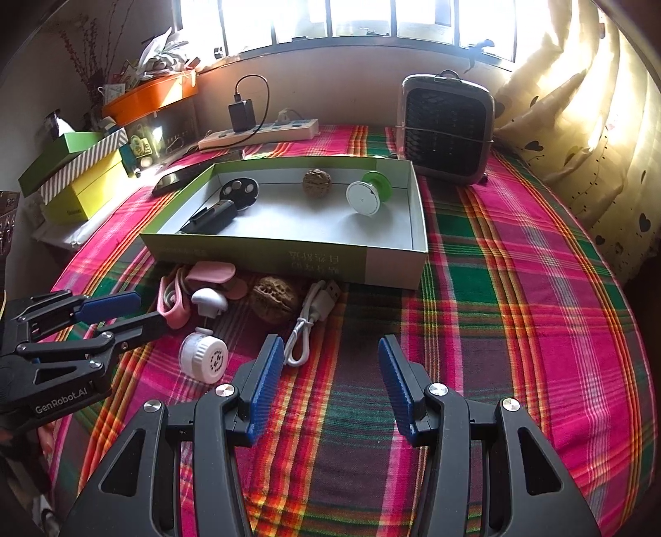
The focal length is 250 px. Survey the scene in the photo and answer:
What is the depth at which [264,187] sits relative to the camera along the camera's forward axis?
0.287 metres

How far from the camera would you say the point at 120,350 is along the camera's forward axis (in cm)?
10.6

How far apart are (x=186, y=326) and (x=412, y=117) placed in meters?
0.309

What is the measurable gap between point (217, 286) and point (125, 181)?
50.7 centimetres

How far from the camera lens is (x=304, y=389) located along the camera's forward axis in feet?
0.430

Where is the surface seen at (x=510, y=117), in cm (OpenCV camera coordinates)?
(36.6, -32.0, 33.6)

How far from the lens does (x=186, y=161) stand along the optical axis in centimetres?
43.9

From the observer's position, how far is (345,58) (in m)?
0.404

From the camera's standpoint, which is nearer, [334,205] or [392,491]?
[392,491]

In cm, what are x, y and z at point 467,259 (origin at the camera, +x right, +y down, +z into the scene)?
(11.6, -1.5, 19.0)

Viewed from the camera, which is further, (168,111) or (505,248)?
(168,111)

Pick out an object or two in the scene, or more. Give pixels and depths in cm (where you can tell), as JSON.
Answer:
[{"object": "bright window", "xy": [372, 16]}, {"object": "green tray", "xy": [288, 256], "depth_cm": 16.9}]

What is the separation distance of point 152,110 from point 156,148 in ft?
0.354

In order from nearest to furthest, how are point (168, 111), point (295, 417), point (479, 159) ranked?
point (295, 417), point (479, 159), point (168, 111)

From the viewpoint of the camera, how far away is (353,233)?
217 millimetres

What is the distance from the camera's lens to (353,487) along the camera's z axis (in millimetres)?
92

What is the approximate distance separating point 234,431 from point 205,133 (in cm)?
78.6

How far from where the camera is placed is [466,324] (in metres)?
0.150
